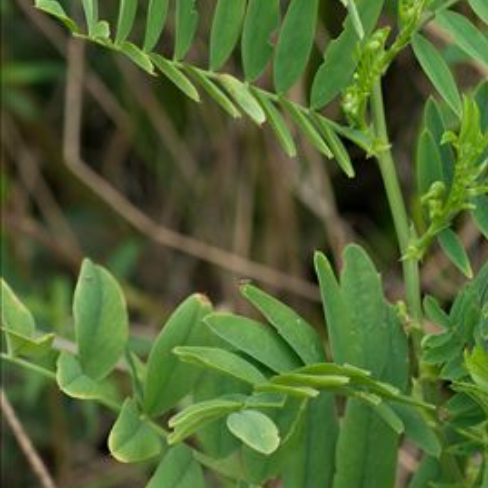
Prompt: how far between pixel (341,84) and the main plant stem at (396,204)
Response: 32 millimetres.

Prompt: Q: distance between pixel (95,291) and pixel (233,46)?
Response: 78 millimetres.

Prompt: Depth of the main plant stem at (396,204) from the viewer?
Response: 650 millimetres.

